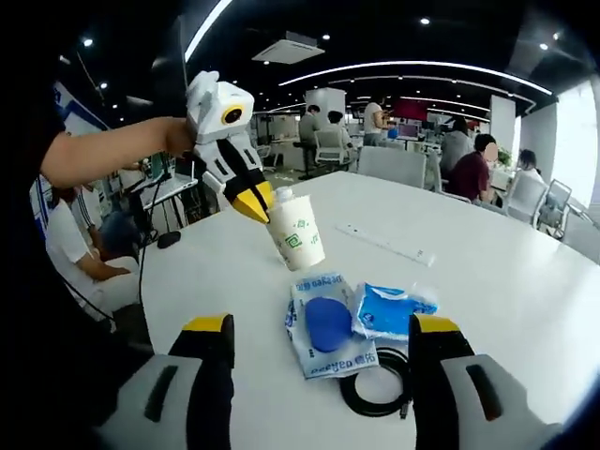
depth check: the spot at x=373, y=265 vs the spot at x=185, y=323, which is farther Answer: the spot at x=373, y=265
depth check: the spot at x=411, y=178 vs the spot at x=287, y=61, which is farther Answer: the spot at x=287, y=61
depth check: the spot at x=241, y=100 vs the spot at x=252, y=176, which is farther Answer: the spot at x=252, y=176
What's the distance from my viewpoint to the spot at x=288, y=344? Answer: 28.7 centimetres
